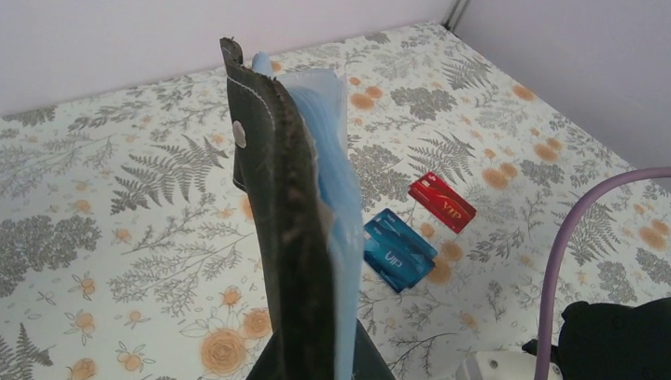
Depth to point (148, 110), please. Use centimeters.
53.0 cm
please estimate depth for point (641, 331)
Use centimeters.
21.8 cm
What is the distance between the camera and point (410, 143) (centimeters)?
62.6 cm
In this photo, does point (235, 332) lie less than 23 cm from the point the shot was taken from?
no
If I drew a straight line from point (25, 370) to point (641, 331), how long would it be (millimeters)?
431 mm
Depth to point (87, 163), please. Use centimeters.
45.3 cm
